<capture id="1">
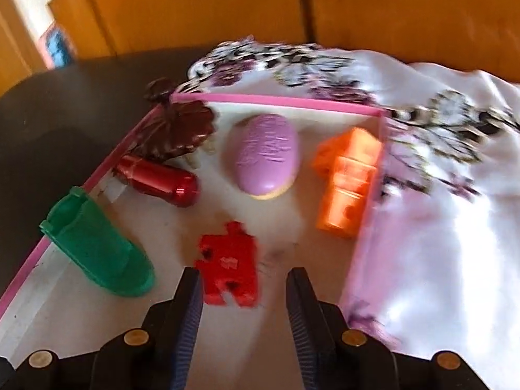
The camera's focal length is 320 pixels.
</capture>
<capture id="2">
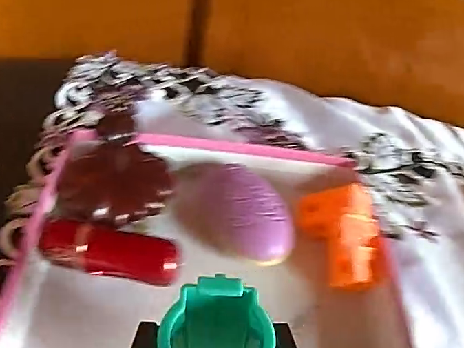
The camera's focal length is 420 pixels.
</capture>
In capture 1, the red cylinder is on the left.
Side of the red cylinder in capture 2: left.
